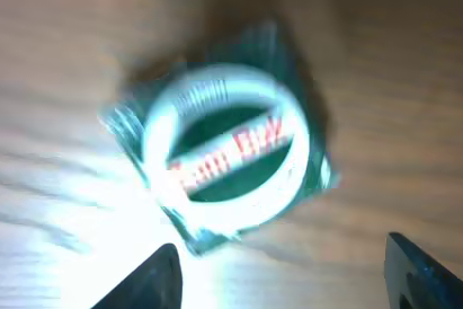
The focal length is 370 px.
**Question:** Estimate the distance between the camera and the green ointment box near [215, 125].
[A] 3cm
[B] 22cm
[C] 6cm
[D] 11cm
**Answer:** D

**Question:** In which direction and by how much should the end effector translate sideways to align with the green ointment box near [215, 125]?
**Answer:** Left: 2cm.

**Question:** From the hand camera, give the green ointment box near [215, 125]'s vertical offset from the gripper centerline.
[A] down: 3cm
[B] up: 3cm
**Answer:** B

